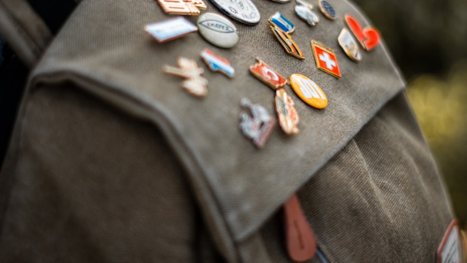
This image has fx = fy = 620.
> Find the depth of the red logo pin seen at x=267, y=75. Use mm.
Around 309 millimetres.
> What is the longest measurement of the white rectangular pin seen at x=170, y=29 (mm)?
Around 23 millimetres.
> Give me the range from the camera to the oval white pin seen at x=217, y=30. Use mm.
Around 311 millimetres.
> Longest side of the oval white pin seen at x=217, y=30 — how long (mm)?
Around 23 millimetres.
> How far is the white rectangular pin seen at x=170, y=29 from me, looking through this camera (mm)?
Around 288 millimetres.
